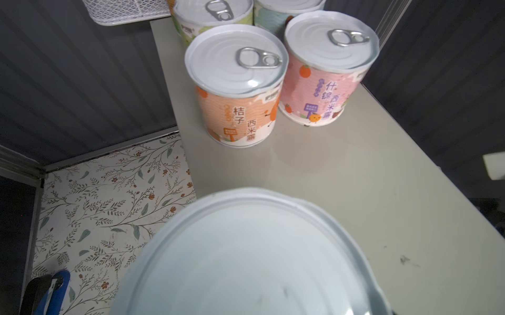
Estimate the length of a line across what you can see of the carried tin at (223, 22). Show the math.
Physical size ≈ 6.8 cm
Edge pixels: (178, 22), (252, 22)
Size in the image = 252 - 178 = 74 px
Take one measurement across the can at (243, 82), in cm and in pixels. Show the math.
Physical size ≈ 6.7 cm
Edge pixels: (197, 98), (285, 69)
Size in the image = √((285 - 197)² + (98 - 69)²) = 93 px
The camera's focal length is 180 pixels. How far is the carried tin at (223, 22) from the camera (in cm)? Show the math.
Distance = focal length × physical size / size in the image = 180 × 6.8 / 74 = 16.5 cm
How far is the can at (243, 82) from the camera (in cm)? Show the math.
Distance = focal length × physical size / size in the image = 180 × 6.7 / 93 = 13.0 cm
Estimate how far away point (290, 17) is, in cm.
16.3
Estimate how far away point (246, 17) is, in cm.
16.0
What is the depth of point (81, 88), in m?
0.423
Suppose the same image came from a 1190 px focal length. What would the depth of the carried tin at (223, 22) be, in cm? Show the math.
Distance = focal length × physical size / size in the image = 1190 × 6.8 / 74 = 109.4 cm
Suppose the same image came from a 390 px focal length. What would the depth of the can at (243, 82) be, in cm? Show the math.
Distance = focal length × physical size / size in the image = 390 × 6.7 / 93 = 28.1 cm
